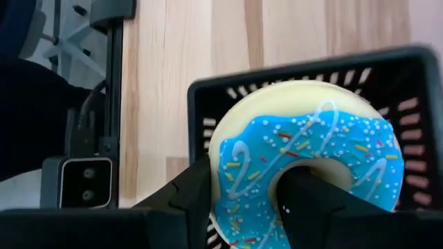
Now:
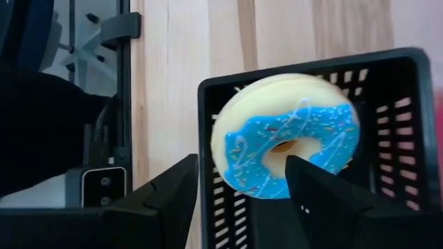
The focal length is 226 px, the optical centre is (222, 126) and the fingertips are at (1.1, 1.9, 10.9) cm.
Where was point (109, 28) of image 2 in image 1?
[100, 8]
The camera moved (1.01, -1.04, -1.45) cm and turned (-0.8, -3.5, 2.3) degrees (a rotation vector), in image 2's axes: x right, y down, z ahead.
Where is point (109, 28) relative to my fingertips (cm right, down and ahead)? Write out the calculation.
Match in image 1: (100, 8)
Lens distortion: small
Without the rotation = (100, 8) rotated by (0.8, 3.5, -2.3) degrees = (112, 12)
Disparity in y = 12 - 28 = -16 px
Pixels from centre = 12 - 126 = -114 px
Depth = (focal length × move down - pixels from centre × move ahead) / disparity = (226 × (-1.04) - (-114) × (-1.45)) / (-16) = (-235.04 - 165.3) / (-16) = -400.34 / (-16) = 25.0 cm
Right of the camera ≈ -12.6 cm
Down from the camera ≈ -11.0 cm
Offset = (right, down, depth) - fingertips = (-12.6, -11.0, 25.0) - (1.1, 1.9, 10.9) = (-13.7, -12.9, 14.1) cm
Between the fingers? no
